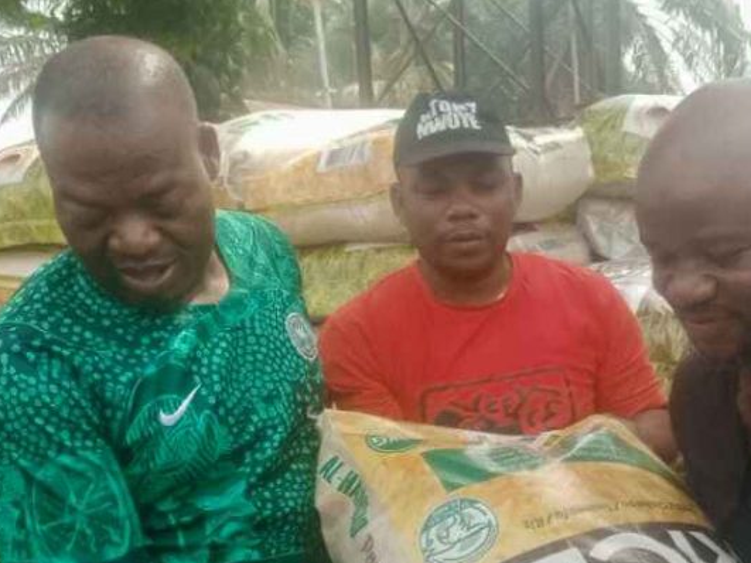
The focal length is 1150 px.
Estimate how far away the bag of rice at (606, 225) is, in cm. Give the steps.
Opposite edges: (582, 199), (642, 258)
True span ≈ 28.5 cm
Span in the image = √((642 - 582)² + (258 - 199)²) = 84 px
Distance from the camera = focal length × true span / span in the image = 1150 × 28.5 / 84 = 390.2 cm
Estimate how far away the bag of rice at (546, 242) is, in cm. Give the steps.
Opposite edges: (510, 240), (592, 257)
True span ≈ 28.4 cm
Span in the image = √((592 - 510)² + (257 - 240)²) = 84 px
Distance from the camera = focal length × true span / span in the image = 1150 × 28.4 / 84 = 388.8 cm
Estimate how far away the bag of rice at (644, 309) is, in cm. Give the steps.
Opposite edges: (597, 262), (670, 387)
True span ≈ 37.0 cm
Span in the image = √((670 - 597)² + (387 - 262)²) = 145 px
Distance from the camera = focal length × true span / span in the image = 1150 × 37.0 / 145 = 293.4 cm
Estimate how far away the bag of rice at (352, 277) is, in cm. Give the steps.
Opposite edges: (309, 314), (409, 246)
True span ≈ 37.7 cm
Span in the image = √((409 - 309)² + (314 - 246)²) = 121 px
Distance from the camera = focal length × true span / span in the image = 1150 × 37.7 / 121 = 358.3 cm
